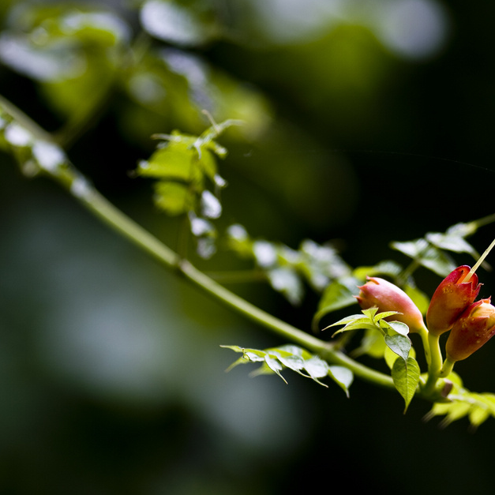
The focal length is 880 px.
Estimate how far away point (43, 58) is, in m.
0.346
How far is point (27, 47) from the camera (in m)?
0.346
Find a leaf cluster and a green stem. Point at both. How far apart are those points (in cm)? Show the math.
Leaf cluster: pixel (189, 180), depth ≈ 25.4 cm
Green stem: pixel (181, 264), depth ≈ 26.5 cm
Difference in the image plane ≈ 2.5 cm
Depth difference = 26.5 − 25.4 = 1.1 cm
Distance = √(difference in the image plane² + depth difference²) = √(2.5² + 1.1²) = 2.7 cm
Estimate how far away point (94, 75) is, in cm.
36.1
